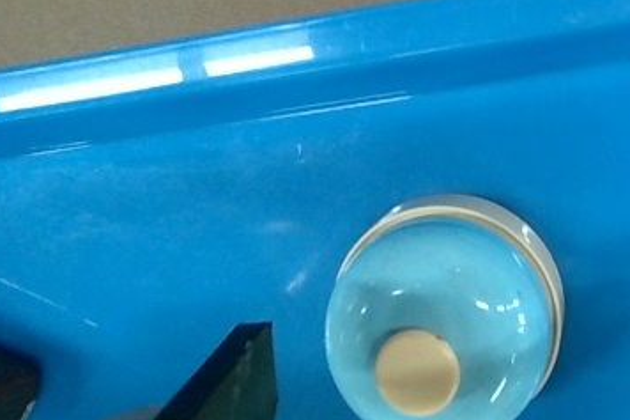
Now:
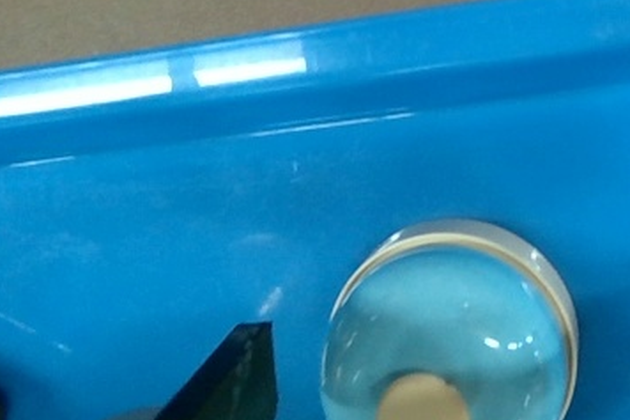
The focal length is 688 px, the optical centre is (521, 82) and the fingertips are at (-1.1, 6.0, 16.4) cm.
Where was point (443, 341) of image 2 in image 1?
[436, 302]
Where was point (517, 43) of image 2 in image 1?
[500, 28]
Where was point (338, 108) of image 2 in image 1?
[338, 93]
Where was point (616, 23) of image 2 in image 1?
[589, 8]
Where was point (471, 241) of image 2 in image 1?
[463, 213]
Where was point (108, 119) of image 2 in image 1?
[124, 108]
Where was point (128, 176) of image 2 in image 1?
[145, 161]
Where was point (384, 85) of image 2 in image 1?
[381, 70]
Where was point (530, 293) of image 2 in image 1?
[518, 260]
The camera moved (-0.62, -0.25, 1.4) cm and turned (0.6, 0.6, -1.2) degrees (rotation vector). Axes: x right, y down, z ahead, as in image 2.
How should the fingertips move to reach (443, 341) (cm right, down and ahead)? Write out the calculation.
In image 1: (436, 302)
Lens distortion: small
Without the rotation = (436, 302) rotated by (-0.6, -0.6, 1.2) degrees = (424, 308)
Shift in y = 308 − 341 = -33 px
Pixels from centre = 308 − 82 = 226 px
Depth = (focal length × move down − pixels from centre × move ahead) ÷ shift = (688 × (-0.25) − 226 × 1.4) ÷ (-33) = (-172 − 316.4) ÷ (-33) = -488.4 ÷ (-33) = 14.8 cm
Right of the camera = (x − centre x) × depth ÷ focal length = (443 − 521) × 14.8 ÷ 688 = -1.7 cm
Down from the camera = (y − centre y) × depth ÷ focal length = (341 − 82) × 14.8 ÷ 688 = 5.6 cm
Offset = (right, down, depth) − fingertips = (-1.7, 5.6, 14.8) − (-1.1, 6.0, 16.4) = (-0.6, -0.4, -1.6) cm
Between the fingers? yes
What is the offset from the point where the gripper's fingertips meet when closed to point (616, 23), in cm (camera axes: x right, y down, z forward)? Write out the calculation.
In image 1: (589, 8)
Lens distortion: small
Without the rotation = (589, 8) rotated by (-0.6, -0.6, 1.2) degrees = (583, 17)
Shift in x = 583 − 616 = -33 px
Pixels from centre = 583 − 521 = 62 px
Depth = (focal length × move right − pixels from centre × move ahead) ÷ shift = (688 × (-0.62) − 62 × 1.4) ÷ (-33) = (-426.56 − 86.8) ÷ (-33) = -513.36 ÷ (-33) = 15.6 cm
Right of the camera = (x − centre x) × depth ÷ focal length = (616 − 521) × 15.6 ÷ 688 = 2.2 cm
Down from the camera = (y − centre y) × depth ÷ focal length = (23 − 82) × 15.6 ÷ 688 = -1.3 cm
Offset = (right, down, depth) − fingertips = (2.2, -1.3, 15.6) − (-1.1, 6.0, 16.4) = (3.3, -7.3, -0.8) cm
Between the fingers? no
